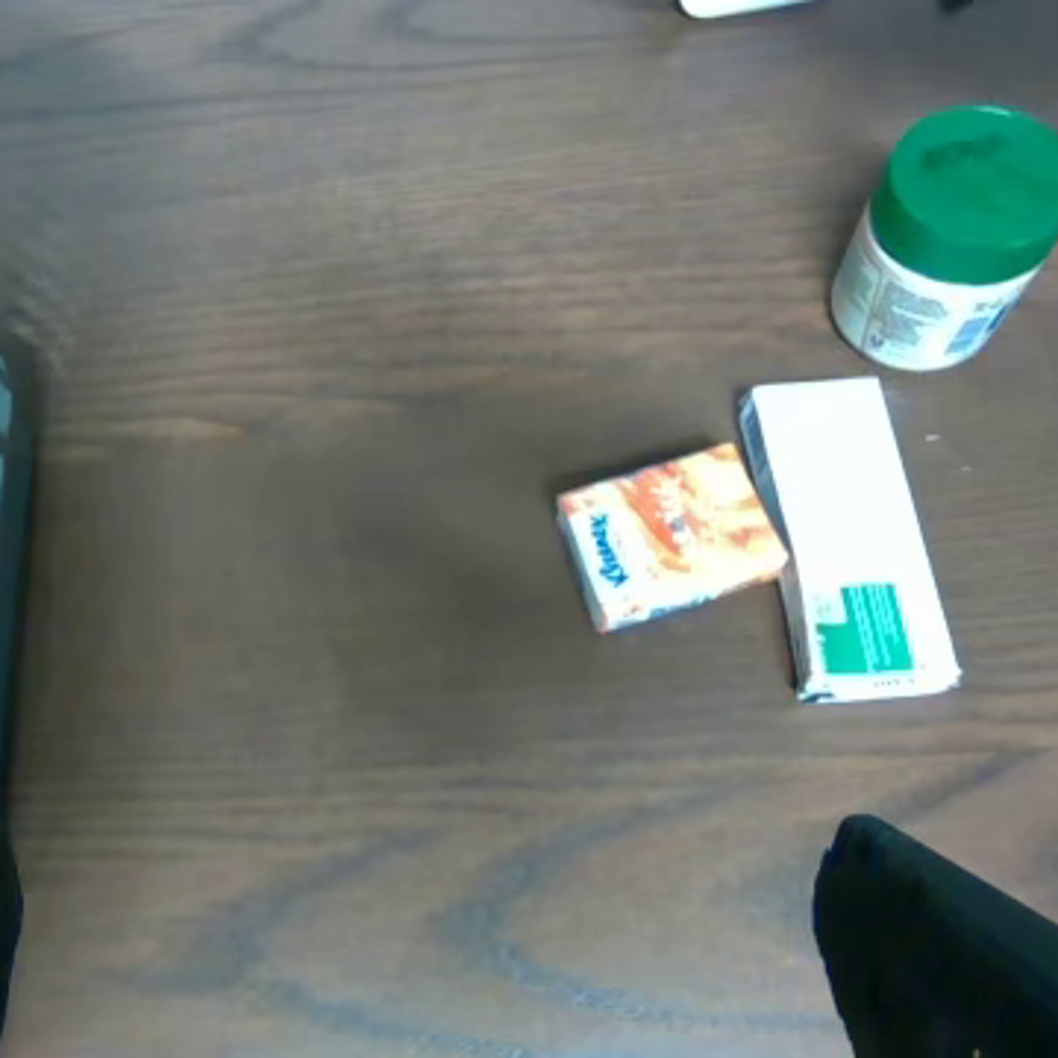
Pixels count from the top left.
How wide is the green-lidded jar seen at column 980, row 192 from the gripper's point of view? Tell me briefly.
Best guess: 6.7 centimetres.
